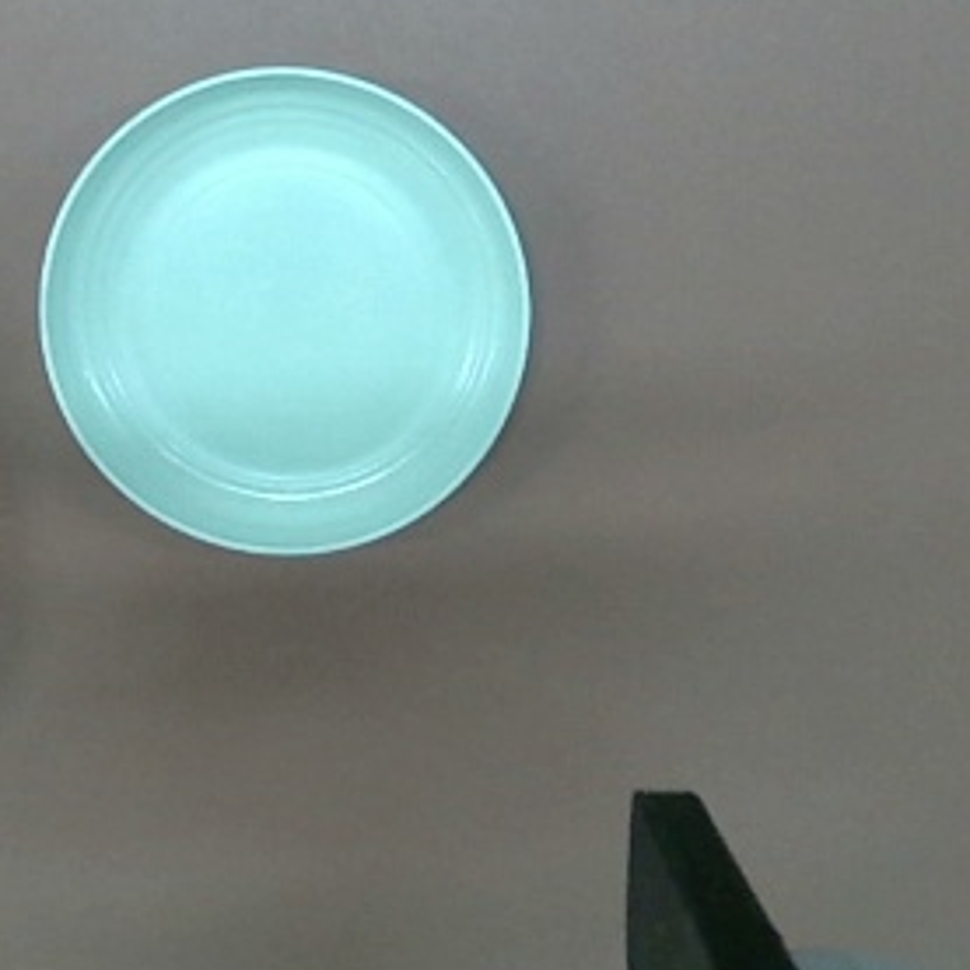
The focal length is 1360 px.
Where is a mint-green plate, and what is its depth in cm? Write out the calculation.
Location: (288, 309)
Edge pixels: (43, 309), (527, 309)
Apparent size = 527 - 43 = 484 px
True size ≈ 19.6 cm
Depth = focal length × true size / apparent size = 1360 × 19.6 / 484 = 55.1 cm
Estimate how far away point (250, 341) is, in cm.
56.8
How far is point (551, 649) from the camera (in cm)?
58.6
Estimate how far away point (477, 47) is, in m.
0.553
